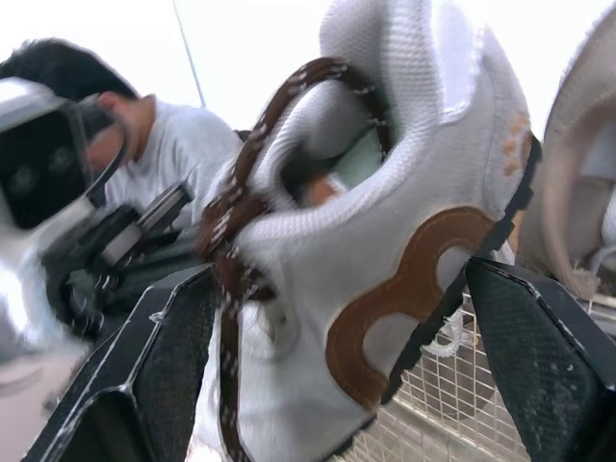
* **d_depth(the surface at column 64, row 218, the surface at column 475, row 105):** 79 mm
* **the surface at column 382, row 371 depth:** 95 mm
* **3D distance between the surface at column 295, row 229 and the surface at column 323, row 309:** 22 mm
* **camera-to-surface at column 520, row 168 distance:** 86 mm
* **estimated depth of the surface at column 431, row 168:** 76 mm
